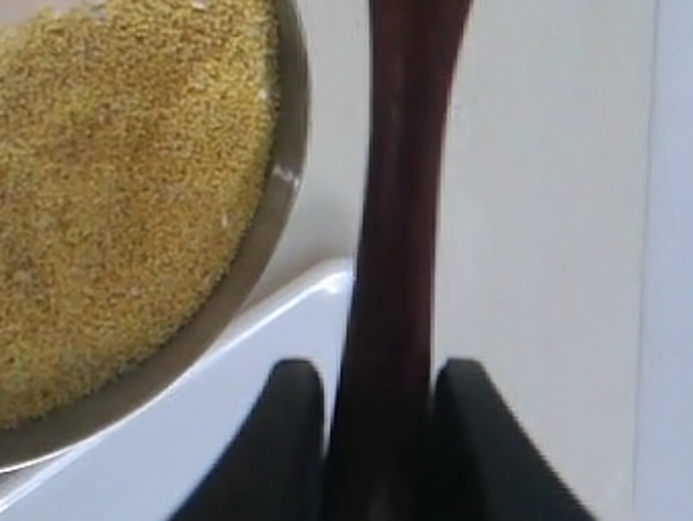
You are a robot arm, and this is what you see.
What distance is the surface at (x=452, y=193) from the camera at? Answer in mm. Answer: Estimated at 473 millimetres.
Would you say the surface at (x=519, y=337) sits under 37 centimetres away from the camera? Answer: No
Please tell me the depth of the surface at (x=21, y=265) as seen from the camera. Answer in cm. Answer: I'd estimate 25.3 centimetres.
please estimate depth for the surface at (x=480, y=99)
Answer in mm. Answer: It's 462 millimetres away.
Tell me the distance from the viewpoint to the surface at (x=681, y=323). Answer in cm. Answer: The surface at (x=681, y=323) sits about 66.7 centimetres away.
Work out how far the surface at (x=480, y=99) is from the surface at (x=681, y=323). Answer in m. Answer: Close to 0.284 metres.
